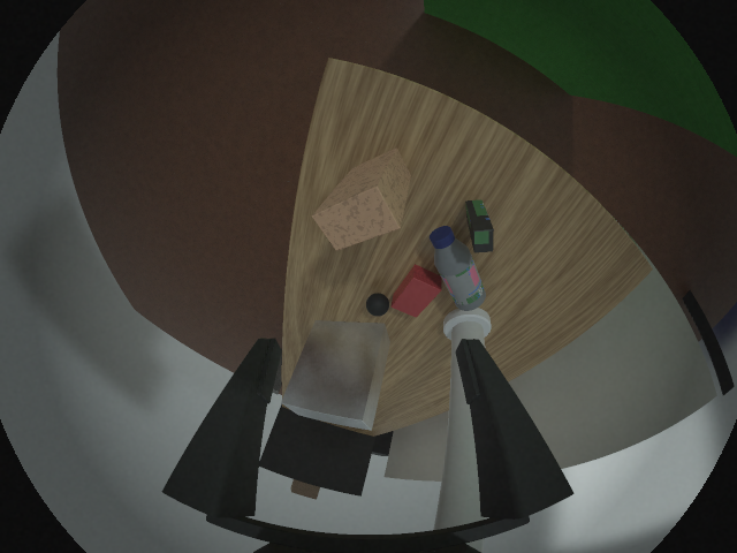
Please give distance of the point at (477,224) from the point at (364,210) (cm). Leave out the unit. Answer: 12.9
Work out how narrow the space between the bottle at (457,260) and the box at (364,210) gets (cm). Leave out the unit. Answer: 7.5
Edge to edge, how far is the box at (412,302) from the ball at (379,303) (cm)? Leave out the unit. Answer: 0.7
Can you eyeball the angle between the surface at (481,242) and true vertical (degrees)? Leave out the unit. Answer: 90
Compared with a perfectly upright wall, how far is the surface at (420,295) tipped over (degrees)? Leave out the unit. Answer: 90
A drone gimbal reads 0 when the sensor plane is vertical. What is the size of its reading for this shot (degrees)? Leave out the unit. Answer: 45
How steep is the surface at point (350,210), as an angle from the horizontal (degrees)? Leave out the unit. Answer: 0
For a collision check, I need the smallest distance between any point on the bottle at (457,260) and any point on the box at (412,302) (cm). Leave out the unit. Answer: 0.8
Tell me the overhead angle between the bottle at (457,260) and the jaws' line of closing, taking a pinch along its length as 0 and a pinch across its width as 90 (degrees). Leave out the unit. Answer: 57
